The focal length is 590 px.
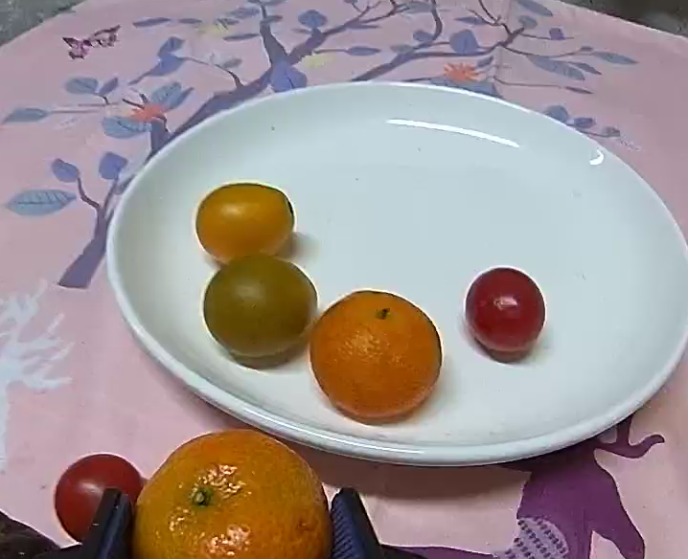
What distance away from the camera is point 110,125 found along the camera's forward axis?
381 mm

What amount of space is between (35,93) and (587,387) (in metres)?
0.46

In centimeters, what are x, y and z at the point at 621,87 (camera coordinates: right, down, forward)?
(23.2, -16.1, 43.1)

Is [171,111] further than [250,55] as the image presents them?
No

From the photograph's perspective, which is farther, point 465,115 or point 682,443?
point 465,115

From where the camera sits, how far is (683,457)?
189 millimetres

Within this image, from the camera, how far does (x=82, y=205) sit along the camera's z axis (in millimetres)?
312

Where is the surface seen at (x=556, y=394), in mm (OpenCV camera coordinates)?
(80, 40, 207)

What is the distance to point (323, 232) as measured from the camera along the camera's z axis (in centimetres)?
28.0

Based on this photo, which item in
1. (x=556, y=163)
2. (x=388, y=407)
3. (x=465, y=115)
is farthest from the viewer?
(x=465, y=115)

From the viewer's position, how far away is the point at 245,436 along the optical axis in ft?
0.40

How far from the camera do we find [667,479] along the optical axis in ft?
0.60

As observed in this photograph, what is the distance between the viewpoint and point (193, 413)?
0.21 meters

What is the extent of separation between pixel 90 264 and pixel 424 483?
0.623ft

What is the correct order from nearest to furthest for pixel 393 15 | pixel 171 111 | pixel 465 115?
pixel 465 115 < pixel 171 111 < pixel 393 15

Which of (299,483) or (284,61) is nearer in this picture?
(299,483)

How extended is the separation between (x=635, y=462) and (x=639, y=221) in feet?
0.41

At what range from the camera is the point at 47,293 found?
0.26 m

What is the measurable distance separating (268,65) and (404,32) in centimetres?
12.6

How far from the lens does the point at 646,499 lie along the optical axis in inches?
6.99

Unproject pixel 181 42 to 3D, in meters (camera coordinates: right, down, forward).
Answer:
(-0.134, -0.213, 0.480)

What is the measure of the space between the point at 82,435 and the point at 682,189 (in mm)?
355

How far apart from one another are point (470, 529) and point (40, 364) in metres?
0.18
